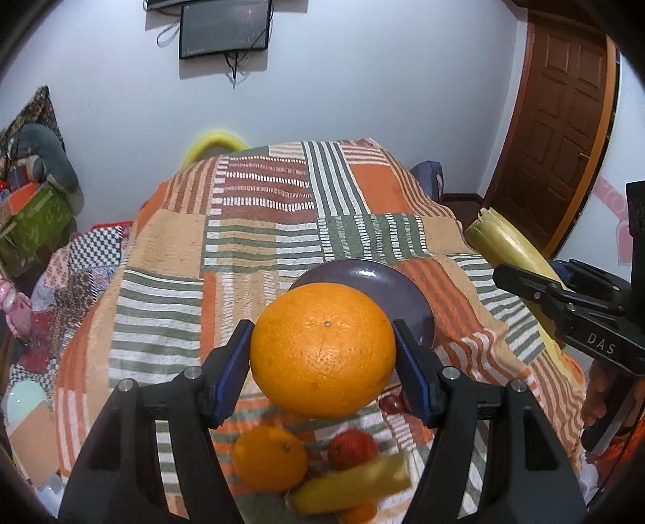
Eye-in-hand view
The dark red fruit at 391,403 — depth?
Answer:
21.7 centimeters
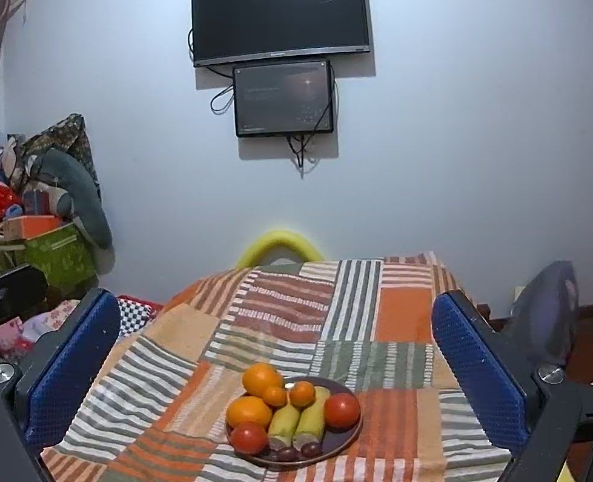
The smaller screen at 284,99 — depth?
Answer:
135.3 centimeters
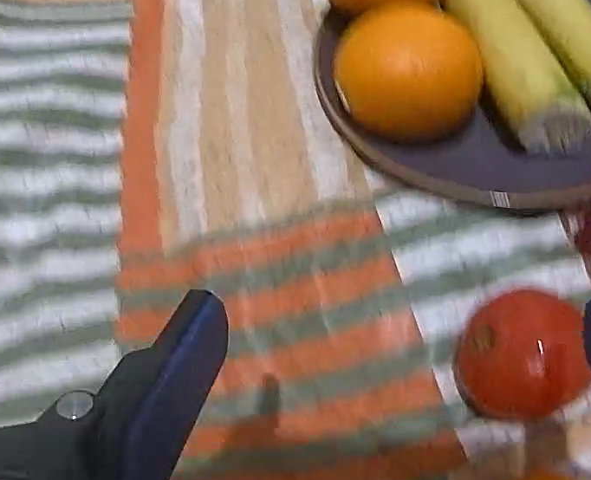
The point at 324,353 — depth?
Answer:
19.1 centimeters
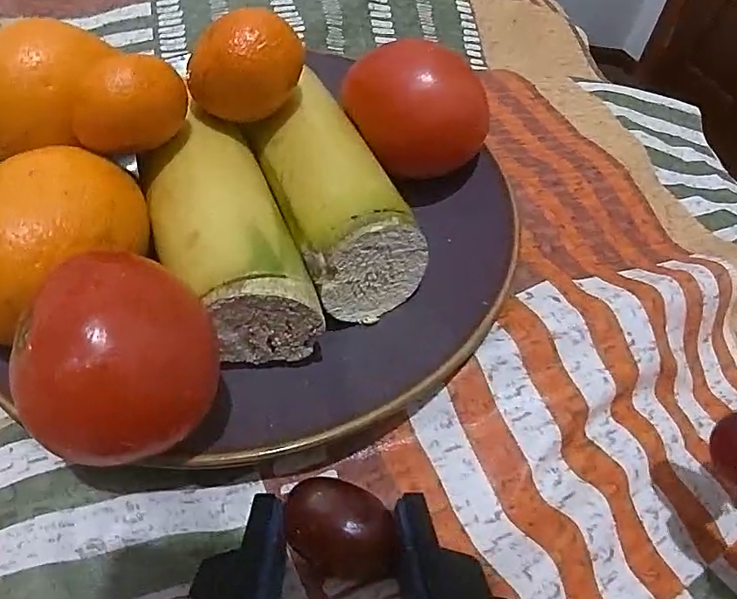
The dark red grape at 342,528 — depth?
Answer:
10.5 centimeters
